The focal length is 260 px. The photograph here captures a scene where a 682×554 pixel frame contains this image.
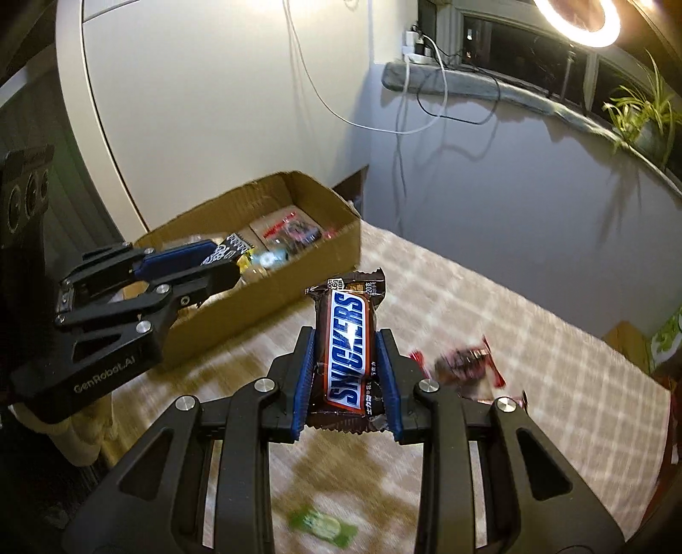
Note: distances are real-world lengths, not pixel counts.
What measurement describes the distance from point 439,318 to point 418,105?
1.830 ft

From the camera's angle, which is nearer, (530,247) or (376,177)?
(530,247)

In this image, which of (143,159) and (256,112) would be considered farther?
(256,112)

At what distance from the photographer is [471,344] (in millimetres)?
228

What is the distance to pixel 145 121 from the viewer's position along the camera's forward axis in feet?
0.779

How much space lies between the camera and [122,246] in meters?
0.132

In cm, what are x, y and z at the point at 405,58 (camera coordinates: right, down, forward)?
(18.6, -61.4, 56.7)

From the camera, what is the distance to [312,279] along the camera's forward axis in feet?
0.864

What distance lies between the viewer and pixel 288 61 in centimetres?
36.9

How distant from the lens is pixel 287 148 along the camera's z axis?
0.487m

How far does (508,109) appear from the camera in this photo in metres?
0.418

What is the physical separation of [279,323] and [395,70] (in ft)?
2.081

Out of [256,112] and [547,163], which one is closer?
[256,112]

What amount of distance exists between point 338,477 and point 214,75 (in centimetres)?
50.9

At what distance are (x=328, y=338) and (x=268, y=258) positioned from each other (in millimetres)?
211

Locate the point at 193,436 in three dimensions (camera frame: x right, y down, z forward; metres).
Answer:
(-0.042, 0.047, 0.054)

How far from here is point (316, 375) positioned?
0.102 m

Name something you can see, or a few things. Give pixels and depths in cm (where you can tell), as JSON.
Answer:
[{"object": "Snickers", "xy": [347, 353], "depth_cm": 10.6}, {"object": "table", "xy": [510, 319], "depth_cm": 24.1}, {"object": "small green sweet", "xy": [322, 527]}, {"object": "red pack", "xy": [465, 362], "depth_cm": 18.6}]
